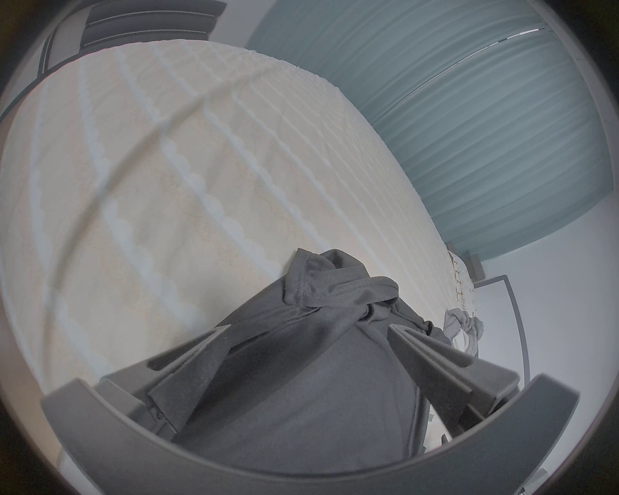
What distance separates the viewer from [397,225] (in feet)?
1.390

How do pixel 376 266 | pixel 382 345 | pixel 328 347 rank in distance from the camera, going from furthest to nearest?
pixel 376 266 > pixel 382 345 > pixel 328 347

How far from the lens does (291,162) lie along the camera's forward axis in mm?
229

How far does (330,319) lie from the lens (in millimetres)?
160

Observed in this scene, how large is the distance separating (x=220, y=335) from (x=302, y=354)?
0.081m

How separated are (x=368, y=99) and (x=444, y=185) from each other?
3.093ft

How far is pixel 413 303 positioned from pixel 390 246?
14.3cm

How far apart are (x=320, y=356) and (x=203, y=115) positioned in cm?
31.4

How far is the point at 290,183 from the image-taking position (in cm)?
21.2

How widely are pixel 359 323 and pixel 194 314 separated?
175 millimetres

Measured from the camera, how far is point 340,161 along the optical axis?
1.104 ft

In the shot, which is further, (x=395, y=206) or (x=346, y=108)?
(x=346, y=108)

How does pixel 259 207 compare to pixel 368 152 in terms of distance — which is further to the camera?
pixel 368 152

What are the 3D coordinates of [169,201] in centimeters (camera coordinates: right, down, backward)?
(-11.8, -3.9, -11.4)

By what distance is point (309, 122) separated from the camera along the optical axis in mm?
321

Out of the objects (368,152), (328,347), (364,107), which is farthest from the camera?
(364,107)

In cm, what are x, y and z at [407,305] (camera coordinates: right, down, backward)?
(19.3, 11.5, -28.9)

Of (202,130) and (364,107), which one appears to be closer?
(202,130)

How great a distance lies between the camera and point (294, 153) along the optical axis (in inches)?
9.51

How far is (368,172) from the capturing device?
42.4 cm

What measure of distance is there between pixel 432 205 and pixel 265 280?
1654 millimetres

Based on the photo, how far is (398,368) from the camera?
0.219 metres

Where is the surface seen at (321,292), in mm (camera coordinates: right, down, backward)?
(12, 42, -153)
